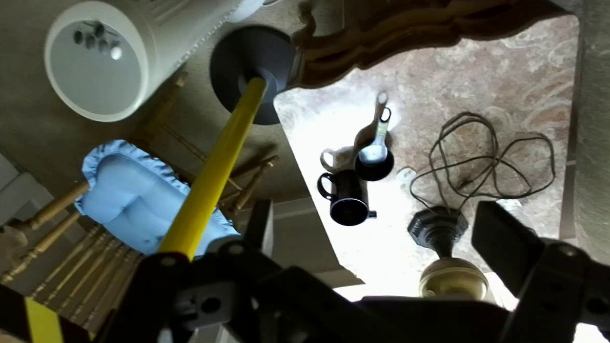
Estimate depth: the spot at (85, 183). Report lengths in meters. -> 1.036 m
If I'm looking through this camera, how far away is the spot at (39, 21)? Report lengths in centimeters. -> 124.5 cm
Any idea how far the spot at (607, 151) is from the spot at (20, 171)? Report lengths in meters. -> 2.059 m
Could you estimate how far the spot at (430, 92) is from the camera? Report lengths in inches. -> 27.4 in
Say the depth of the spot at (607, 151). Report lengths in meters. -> 0.630 m
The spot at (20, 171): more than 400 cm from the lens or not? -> no
